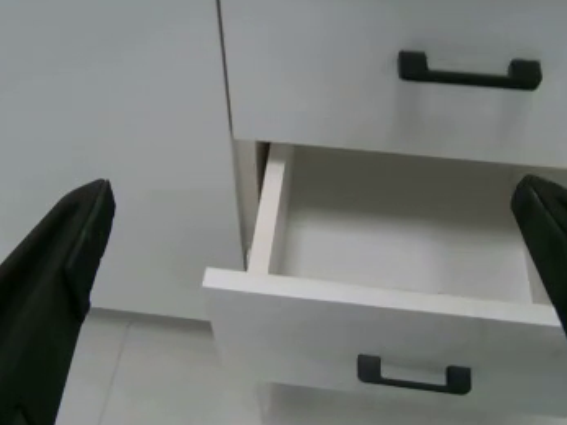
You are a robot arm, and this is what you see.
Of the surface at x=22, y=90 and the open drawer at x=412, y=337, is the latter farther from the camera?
yes
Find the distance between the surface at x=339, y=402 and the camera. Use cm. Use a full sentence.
The range from the camera to the surface at x=339, y=402 is 90.6 cm.
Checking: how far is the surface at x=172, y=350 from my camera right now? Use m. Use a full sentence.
The range from the camera to the surface at x=172, y=350 is 0.968 m.
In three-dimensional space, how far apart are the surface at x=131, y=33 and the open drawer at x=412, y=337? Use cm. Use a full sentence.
In the real scene, the surface at x=131, y=33 and the open drawer at x=412, y=337 are separated by 34.9 cm, point to point.
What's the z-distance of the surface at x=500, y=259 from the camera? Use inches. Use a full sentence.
Relative to the camera, the surface at x=500, y=259 sits at a depth of 26.5 in.
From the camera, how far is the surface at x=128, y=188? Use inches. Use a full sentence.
The estimated depth of the surface at x=128, y=188 from the camera is 19.7 in.
